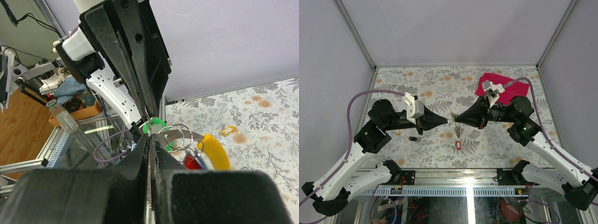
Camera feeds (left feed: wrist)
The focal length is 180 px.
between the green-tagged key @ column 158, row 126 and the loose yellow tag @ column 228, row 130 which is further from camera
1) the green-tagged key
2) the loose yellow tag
2

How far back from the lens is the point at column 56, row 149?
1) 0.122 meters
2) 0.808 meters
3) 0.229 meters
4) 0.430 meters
2

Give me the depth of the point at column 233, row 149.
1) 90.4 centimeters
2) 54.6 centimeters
2

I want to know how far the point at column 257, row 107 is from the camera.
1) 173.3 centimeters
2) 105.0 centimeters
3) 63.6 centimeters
3

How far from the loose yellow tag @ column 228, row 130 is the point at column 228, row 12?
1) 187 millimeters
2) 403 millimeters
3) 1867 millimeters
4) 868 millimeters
2

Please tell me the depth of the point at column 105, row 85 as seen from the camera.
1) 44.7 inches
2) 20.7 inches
2

